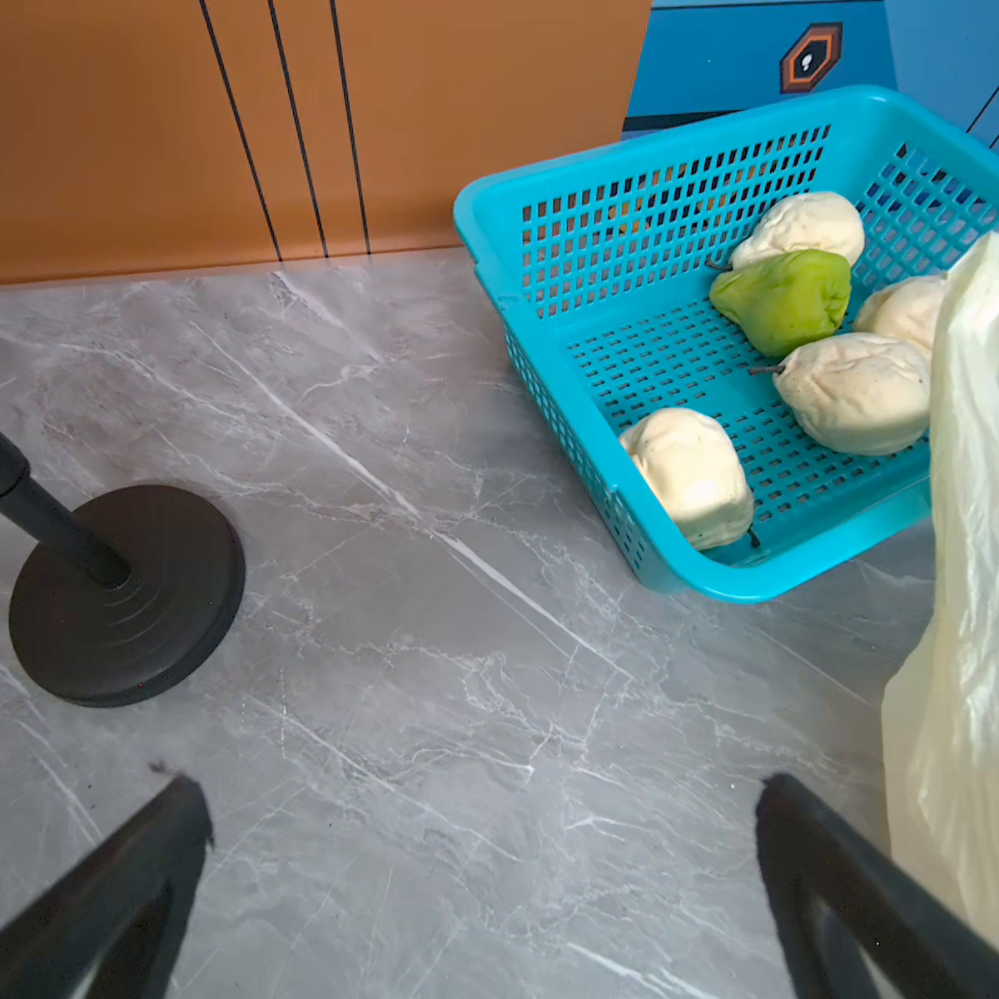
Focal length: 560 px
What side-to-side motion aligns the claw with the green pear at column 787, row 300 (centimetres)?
Estimate: 19.9cm right.
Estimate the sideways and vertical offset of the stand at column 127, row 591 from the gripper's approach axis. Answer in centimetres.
It's 18.7cm left and 8.7cm down.
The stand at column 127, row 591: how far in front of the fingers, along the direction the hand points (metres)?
About 0.176m.
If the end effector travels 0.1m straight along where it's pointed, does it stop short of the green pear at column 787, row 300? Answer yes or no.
yes
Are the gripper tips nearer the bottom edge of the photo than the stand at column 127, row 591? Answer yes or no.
Yes.
